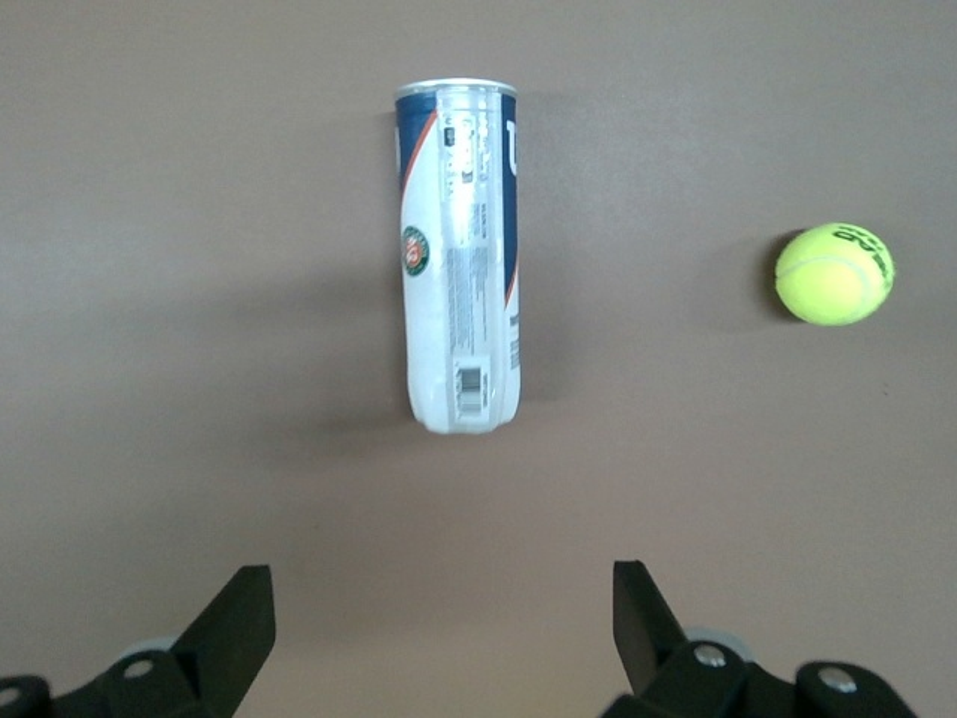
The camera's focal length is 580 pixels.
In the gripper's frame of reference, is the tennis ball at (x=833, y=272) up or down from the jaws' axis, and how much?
up by 9.2 centimeters
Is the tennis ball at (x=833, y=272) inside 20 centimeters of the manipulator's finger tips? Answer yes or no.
no
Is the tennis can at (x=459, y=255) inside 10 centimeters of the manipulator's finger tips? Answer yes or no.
no
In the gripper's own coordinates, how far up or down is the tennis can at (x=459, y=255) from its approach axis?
up by 10.1 centimeters
